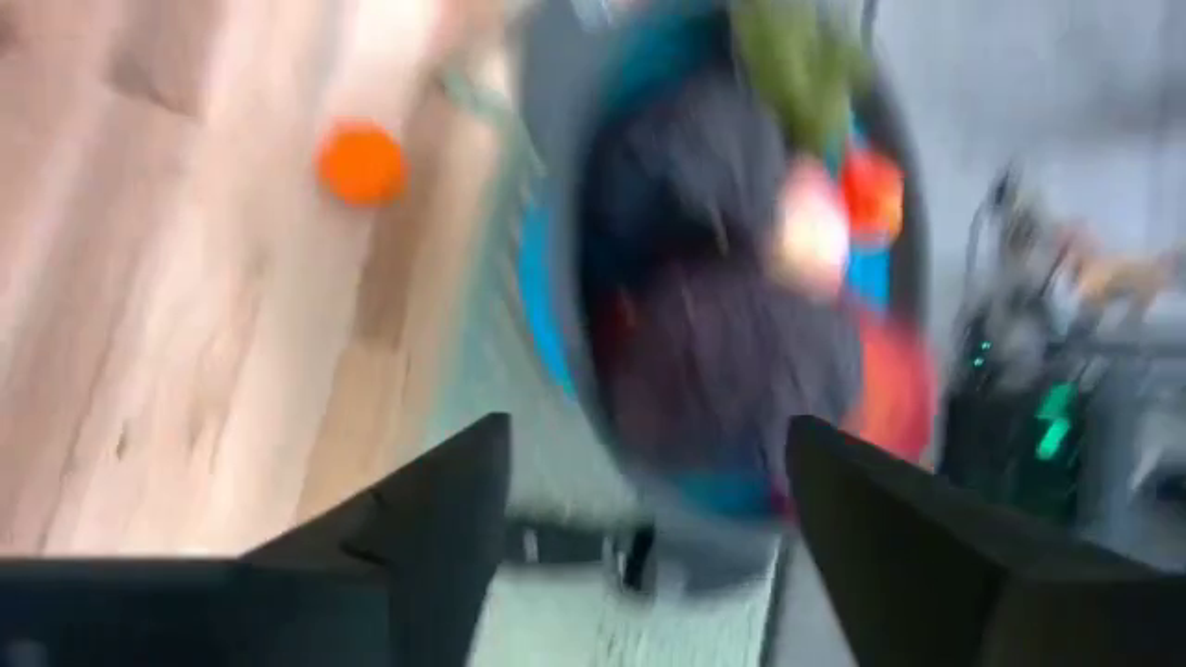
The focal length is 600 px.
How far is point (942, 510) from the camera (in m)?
0.07
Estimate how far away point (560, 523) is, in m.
0.41
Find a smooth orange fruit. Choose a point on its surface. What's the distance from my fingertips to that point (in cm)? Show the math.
Where the fingertips would meet: pixel (652, 439), depth ≈ 10.9 cm
Smooth orange fruit: pixel (360, 158), depth ≈ 31.1 cm
Ahead = object depth - fingertip depth = 31.1 - 10.9 = 20.2 cm
Right of the fingertips ≈ -13.2 cm
Down from the fingertips ≈ -11.1 cm
Distance = sqrt(ahead^2 + right^2 + down^2) = sqrt(20.2^2 + (-13.2)^2 + (-11.1)^2) = 26.6 cm
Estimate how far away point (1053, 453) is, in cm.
263.0
